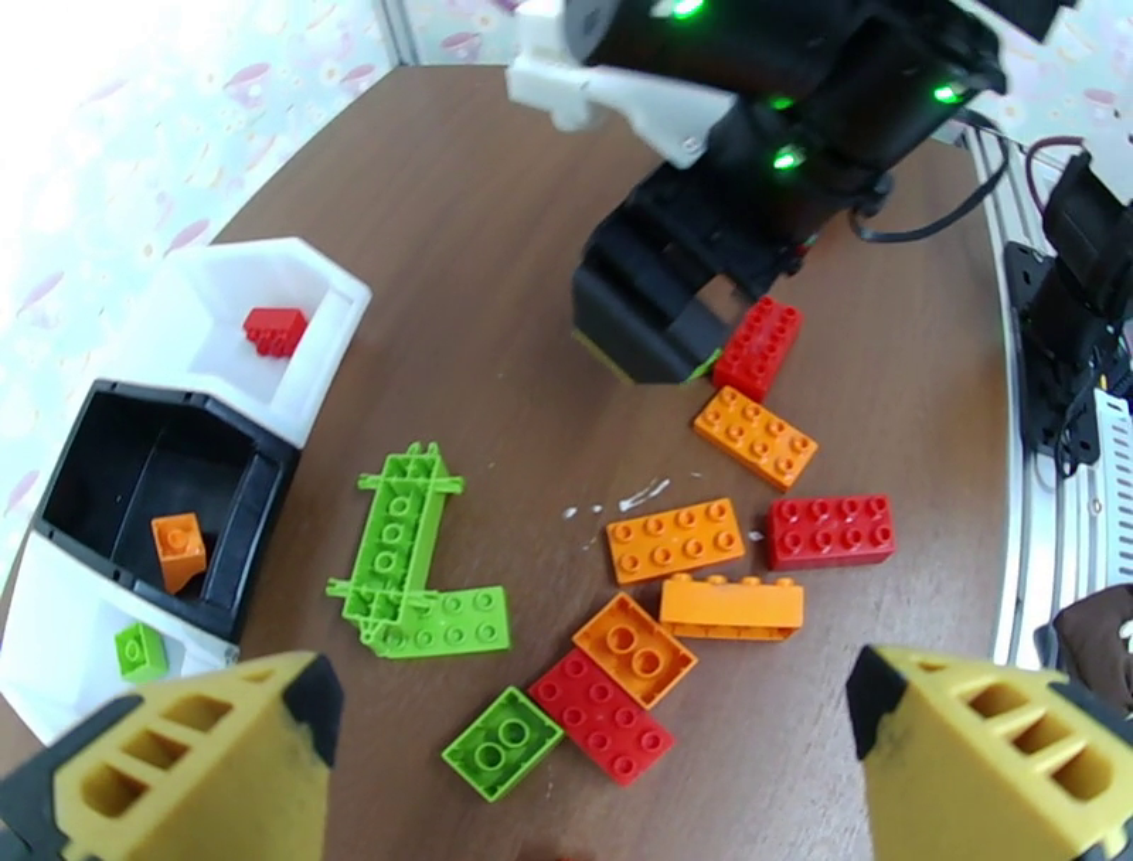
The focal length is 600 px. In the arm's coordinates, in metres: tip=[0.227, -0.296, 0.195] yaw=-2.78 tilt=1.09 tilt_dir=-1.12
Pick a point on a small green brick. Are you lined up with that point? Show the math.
Small green brick: at (503, 741)
Where the gripper would land if lowered vertically: (642, 743)
Gap right in the image: about -0.061 m
Gap up in the image: about 0.001 m
Image right, in the arm's axes = (cos(yaw), sin(yaw)) = (cos(-2.78), sin(-2.78)) = (-0.935, -0.354)
Image up, in the arm's axes = (-sin(yaw), cos(yaw)) = (0.354, -0.935)
Move = gap right * image right + gap up * image up = -0.061 * (-0.935, -0.354) + 0.001 * (0.354, -0.935) = (0.057, 0.021) m
Goal = tip + move = (0.227, -0.296) + (0.057, 0.021) = (0.284, -0.275) m
Distance to move = sqrt(0.057^2 + 0.021^2) = 0.061 m
Lined up (within 0.02 m)? 0.061 >= 0.02, so no
